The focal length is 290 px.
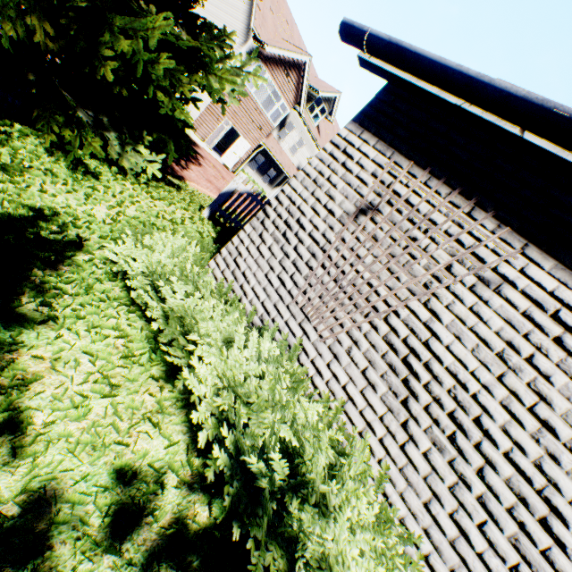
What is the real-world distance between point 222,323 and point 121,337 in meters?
0.99

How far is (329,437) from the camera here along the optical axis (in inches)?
85.3

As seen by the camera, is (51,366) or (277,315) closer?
(51,366)

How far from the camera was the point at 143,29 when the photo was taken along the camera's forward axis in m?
4.34

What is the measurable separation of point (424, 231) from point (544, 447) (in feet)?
6.06

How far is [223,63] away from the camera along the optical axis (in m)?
5.88

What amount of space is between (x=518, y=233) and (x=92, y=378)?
3725mm

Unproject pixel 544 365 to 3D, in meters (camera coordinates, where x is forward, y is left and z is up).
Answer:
(2.07, -1.88, -0.58)

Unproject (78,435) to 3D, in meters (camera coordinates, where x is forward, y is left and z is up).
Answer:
(2.08, 1.51, -1.09)

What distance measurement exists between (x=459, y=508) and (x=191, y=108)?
22.7 meters

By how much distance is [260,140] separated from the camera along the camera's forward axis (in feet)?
71.2

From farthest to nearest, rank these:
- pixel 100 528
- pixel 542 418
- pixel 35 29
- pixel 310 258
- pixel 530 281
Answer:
pixel 35 29, pixel 310 258, pixel 530 281, pixel 542 418, pixel 100 528

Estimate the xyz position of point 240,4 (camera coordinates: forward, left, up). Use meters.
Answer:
(19.31, 3.05, 18.98)

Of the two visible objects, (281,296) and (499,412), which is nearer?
(499,412)

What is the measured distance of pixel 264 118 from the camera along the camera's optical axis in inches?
811

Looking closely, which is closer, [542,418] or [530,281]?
[542,418]

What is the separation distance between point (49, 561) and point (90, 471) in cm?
45

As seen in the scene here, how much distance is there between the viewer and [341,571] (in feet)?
5.60

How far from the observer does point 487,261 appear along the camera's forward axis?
94.7 inches

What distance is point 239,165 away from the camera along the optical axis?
22.3 metres

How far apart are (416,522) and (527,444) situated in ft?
3.28

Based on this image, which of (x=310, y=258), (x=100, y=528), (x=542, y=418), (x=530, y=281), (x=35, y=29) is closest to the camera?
(x=100, y=528)

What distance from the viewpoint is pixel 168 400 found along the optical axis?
8.12 feet
